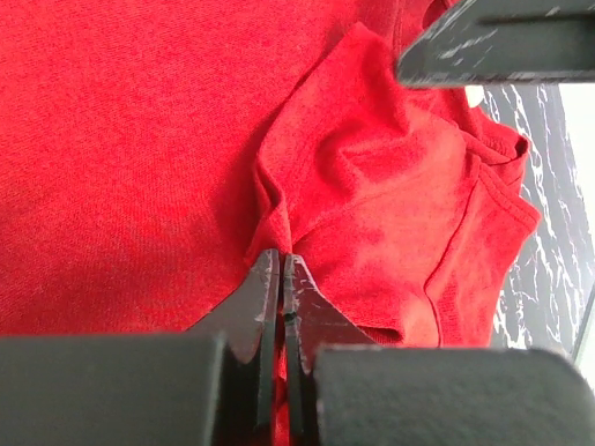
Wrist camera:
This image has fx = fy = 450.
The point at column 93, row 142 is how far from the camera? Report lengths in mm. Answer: 129 millimeters
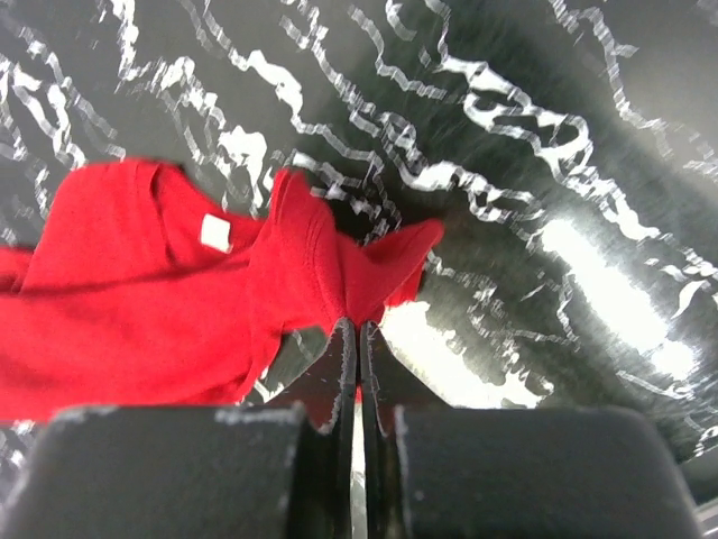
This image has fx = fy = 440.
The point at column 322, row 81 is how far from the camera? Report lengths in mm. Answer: 290 millimeters
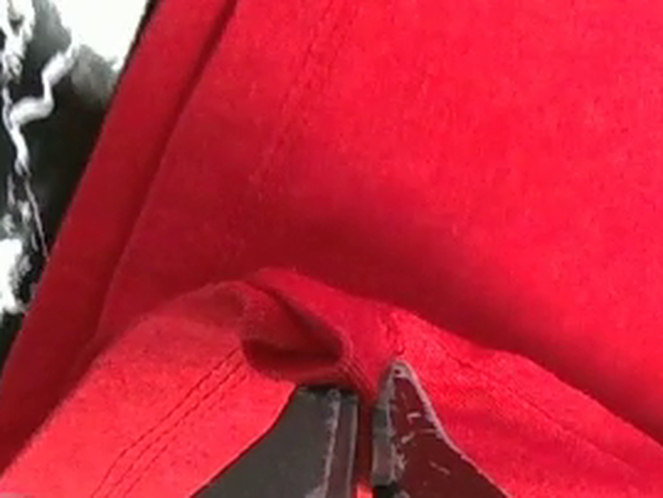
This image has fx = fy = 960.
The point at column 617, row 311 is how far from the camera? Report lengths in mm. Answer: 232 millimeters
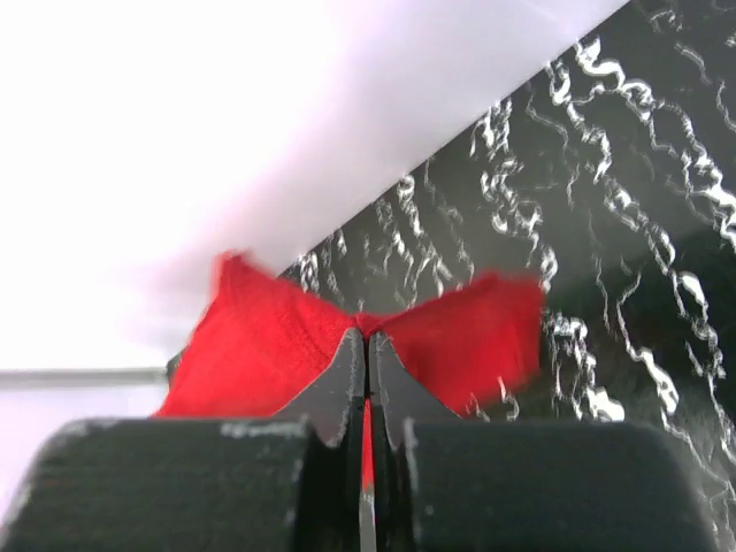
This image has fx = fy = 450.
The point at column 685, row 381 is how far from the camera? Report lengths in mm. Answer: 371 millimeters
